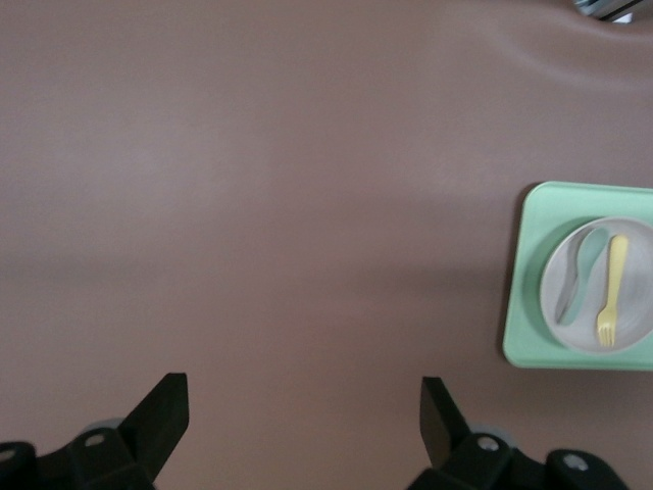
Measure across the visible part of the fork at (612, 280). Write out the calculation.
Actual size ~ 15.9 cm
Opposite edges: (603, 346), (619, 235)
Size in pixels = sqrt((619 - 603)**2 + (346 - 235)**2) = 112 px
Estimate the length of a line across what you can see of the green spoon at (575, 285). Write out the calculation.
Actual size ~ 14.3 cm
Opposite edges: (560, 324), (600, 228)
Size in pixels = sqrt((600 - 560)**2 + (324 - 228)**2) = 104 px
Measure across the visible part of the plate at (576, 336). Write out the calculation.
Actual size ~ 19.1 cm
Opposite edges: (596, 219), (596, 354)
Size in pixels = 354 - 219 = 135 px
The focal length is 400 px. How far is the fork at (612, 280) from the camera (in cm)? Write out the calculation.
Depth = focal length * actual size / size in pixels = 400 * 15.9 / 112 = 56.8 cm
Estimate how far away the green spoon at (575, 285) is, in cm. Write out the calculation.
Depth = focal length * actual size / size in pixels = 400 * 14.3 / 104 = 55.0 cm
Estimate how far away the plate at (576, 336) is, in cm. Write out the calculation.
Depth = focal length * actual size / size in pixels = 400 * 19.1 / 135 = 56.6 cm
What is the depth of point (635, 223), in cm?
54.0
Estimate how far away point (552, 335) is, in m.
0.572
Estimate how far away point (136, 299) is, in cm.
52.1
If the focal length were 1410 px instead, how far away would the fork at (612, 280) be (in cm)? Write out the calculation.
Depth = focal length * actual size / size in pixels = 1410 * 15.9 / 112 = 200.2 cm
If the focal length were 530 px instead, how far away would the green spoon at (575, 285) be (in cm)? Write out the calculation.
Depth = focal length * actual size / size in pixels = 530 * 14.3 / 104 = 72.9 cm
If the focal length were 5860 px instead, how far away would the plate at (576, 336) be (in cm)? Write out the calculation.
Depth = focal length * actual size / size in pixels = 5860 * 19.1 / 135 = 829.1 cm
